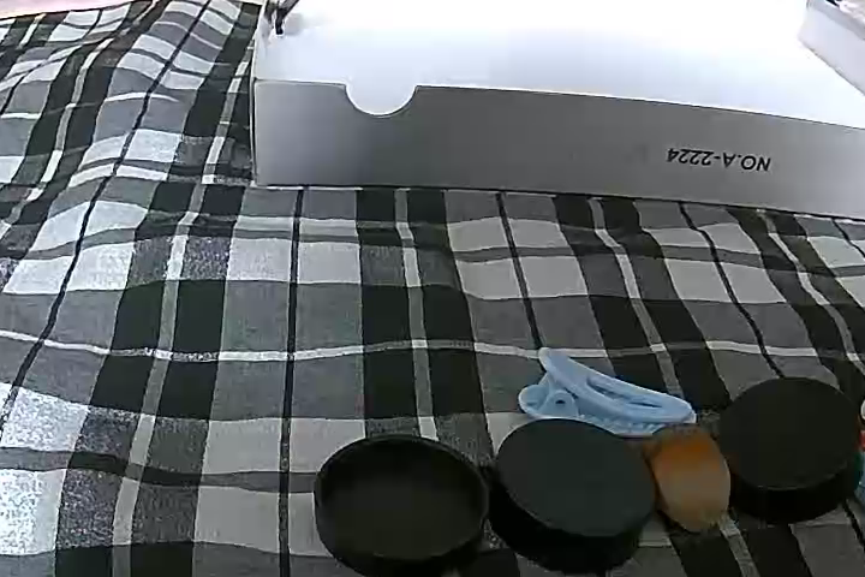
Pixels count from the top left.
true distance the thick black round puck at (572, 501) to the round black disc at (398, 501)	3.3 centimeters
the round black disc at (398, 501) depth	17.2 centimeters
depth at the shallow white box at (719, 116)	24.9 centimeters
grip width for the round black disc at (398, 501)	3.3 centimeters
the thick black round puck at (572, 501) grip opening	3.1 centimeters
